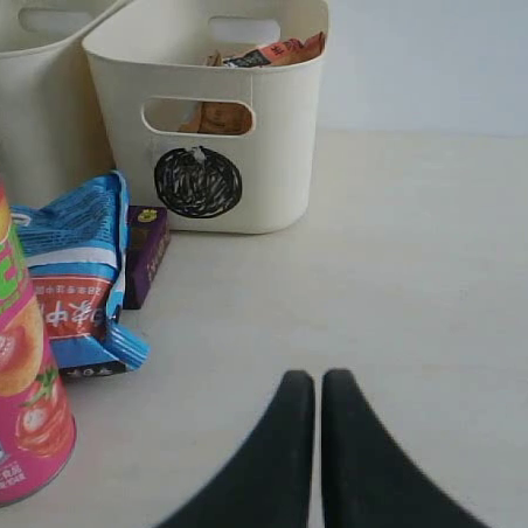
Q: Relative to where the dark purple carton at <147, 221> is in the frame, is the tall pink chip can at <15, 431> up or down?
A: down
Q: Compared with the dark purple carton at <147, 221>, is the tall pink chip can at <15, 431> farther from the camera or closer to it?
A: closer
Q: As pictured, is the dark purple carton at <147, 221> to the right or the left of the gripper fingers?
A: left
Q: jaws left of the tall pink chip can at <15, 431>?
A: no
